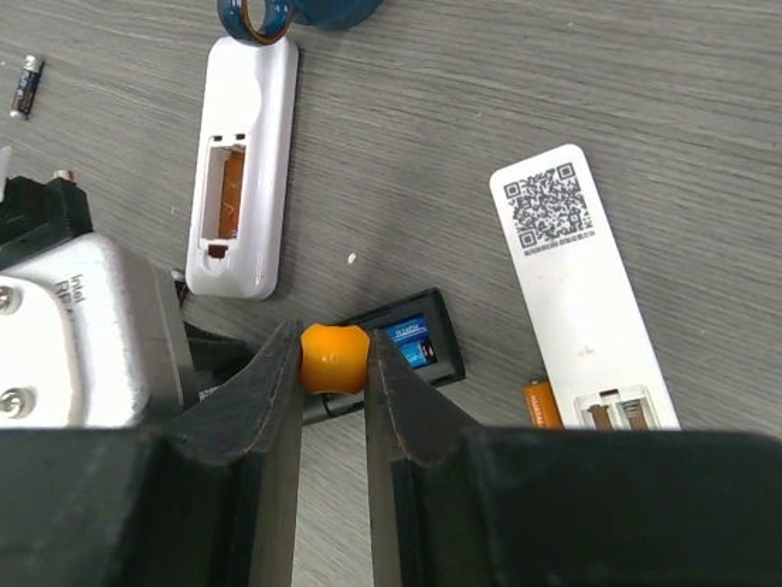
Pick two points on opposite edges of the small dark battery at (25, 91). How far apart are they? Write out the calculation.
Real size ≈ 4.2 cm
Opposite edges: (18, 118), (36, 57)
Size in pixels = √((36 − 18)² + (118 − 57)²) = 64 px
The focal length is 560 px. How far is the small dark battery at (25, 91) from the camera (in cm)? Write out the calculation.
Depth = focal length × real size ÷ size in pixels = 560 × 4.2 ÷ 64 = 36.8 cm
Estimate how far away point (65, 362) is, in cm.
9.8
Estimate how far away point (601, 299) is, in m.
0.19
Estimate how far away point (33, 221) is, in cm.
11.1
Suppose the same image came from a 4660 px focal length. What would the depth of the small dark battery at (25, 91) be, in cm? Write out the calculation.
Depth = focal length × real size ÷ size in pixels = 4660 × 4.2 ÷ 64 = 305.8 cm
